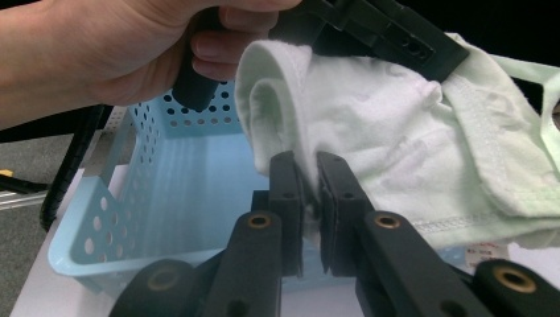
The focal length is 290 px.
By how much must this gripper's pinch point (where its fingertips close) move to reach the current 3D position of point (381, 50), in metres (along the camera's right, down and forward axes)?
(0.032, -0.050, 0.003)

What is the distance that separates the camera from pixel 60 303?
203 mm

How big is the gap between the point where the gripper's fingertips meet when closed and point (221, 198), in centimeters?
17.2

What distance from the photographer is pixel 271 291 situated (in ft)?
0.160

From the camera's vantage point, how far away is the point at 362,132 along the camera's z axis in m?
0.108

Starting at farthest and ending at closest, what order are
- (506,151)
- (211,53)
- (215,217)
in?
1. (215,217)
2. (211,53)
3. (506,151)

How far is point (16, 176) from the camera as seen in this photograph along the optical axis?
117.6 cm

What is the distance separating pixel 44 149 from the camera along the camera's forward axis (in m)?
1.298

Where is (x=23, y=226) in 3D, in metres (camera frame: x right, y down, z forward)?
(-0.913, 0.244, 1.015)

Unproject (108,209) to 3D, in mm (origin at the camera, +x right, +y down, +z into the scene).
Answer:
(-109, 33, 183)

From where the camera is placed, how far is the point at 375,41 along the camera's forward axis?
12.8cm

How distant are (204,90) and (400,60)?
0.108m

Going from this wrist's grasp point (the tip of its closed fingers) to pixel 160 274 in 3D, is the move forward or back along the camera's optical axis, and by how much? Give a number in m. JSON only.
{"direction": "back", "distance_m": 0.057}

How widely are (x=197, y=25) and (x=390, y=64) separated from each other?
95 mm

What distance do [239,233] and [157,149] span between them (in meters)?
0.264

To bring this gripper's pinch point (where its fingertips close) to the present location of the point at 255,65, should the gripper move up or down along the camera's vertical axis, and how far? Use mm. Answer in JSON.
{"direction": "up", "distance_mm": 42}

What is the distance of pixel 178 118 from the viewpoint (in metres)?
0.314

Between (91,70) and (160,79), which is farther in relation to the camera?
(160,79)

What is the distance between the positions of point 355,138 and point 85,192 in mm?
156

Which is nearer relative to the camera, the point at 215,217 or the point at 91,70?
the point at 91,70

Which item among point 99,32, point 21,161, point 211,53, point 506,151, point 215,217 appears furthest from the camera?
point 21,161

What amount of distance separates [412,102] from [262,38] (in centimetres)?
8.0

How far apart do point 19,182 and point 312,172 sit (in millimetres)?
1419

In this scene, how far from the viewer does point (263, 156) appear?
0.397 ft

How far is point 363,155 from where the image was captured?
4.20 inches

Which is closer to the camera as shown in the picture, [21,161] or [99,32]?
[99,32]

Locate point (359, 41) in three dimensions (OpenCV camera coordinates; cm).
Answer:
(3.5, -5.0, 12.4)
